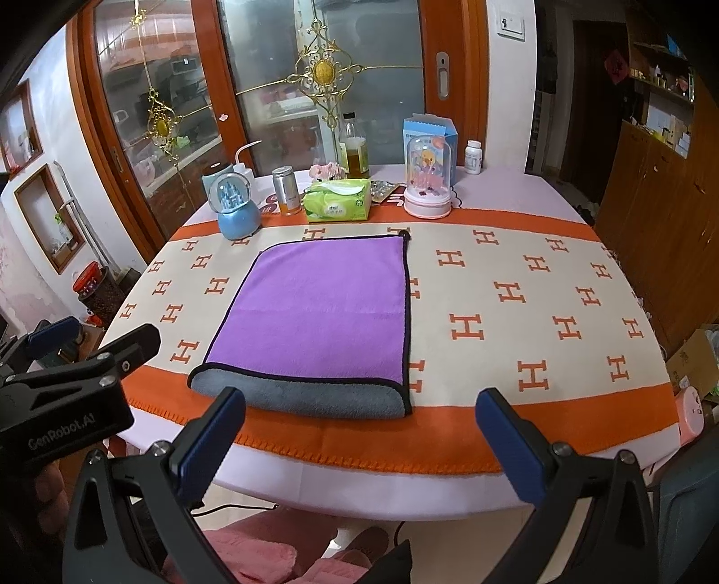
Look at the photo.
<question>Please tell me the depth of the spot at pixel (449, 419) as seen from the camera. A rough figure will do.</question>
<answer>29cm</answer>
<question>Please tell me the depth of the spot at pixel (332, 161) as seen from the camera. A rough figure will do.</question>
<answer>85cm</answer>
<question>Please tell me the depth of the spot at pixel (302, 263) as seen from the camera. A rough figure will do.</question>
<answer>48cm</answer>
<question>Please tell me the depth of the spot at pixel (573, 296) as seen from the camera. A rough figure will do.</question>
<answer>38cm</answer>
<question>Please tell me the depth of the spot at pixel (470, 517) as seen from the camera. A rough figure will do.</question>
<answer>22cm</answer>
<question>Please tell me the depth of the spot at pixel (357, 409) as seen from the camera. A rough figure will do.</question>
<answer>29cm</answer>
